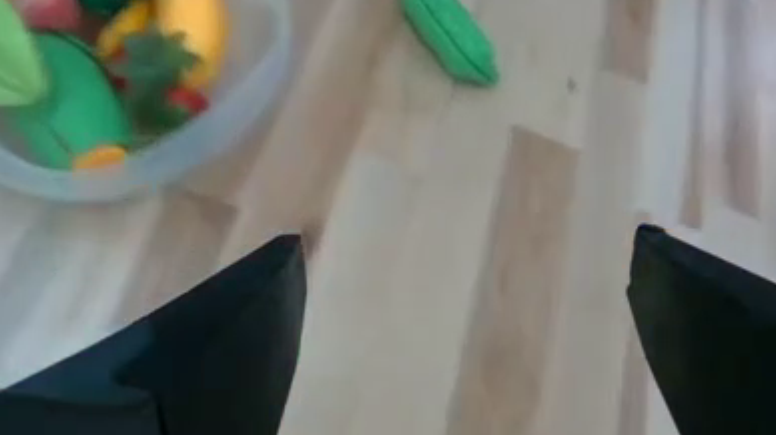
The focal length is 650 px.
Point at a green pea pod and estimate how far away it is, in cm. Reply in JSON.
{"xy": [444, 23], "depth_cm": 40.2}
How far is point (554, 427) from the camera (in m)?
0.327
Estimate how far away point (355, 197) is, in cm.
35.9
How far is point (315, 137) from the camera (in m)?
0.370
